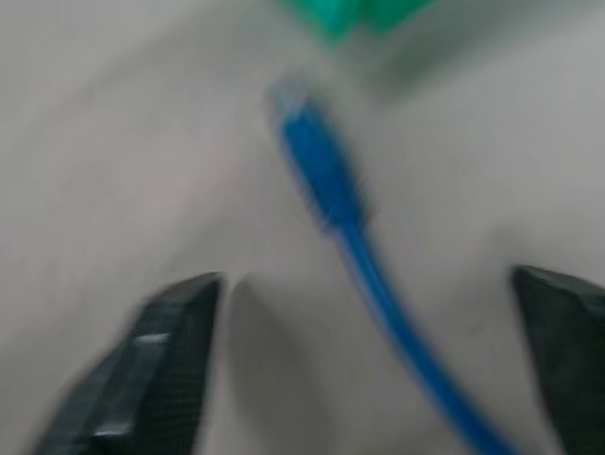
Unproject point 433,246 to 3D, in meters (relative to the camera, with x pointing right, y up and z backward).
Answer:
(0.029, -0.004, -0.106)

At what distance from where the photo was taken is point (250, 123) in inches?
4.92

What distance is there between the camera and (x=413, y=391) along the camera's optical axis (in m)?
0.098

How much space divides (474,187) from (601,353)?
4.9cm

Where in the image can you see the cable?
(341, 213)

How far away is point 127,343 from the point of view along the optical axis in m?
0.071

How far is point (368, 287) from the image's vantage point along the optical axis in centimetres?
10.6

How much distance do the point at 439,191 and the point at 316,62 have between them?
49 millimetres

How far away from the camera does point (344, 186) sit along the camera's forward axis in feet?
0.373

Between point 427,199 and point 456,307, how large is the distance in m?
0.025

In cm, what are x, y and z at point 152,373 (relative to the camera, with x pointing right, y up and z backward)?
(-2.1, -2.0, -6.6)

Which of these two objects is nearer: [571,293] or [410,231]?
[571,293]

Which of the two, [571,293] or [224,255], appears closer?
[571,293]

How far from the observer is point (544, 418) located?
8.8cm

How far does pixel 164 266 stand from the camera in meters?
0.112

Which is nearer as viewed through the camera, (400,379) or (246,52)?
(400,379)

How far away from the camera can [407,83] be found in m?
0.120
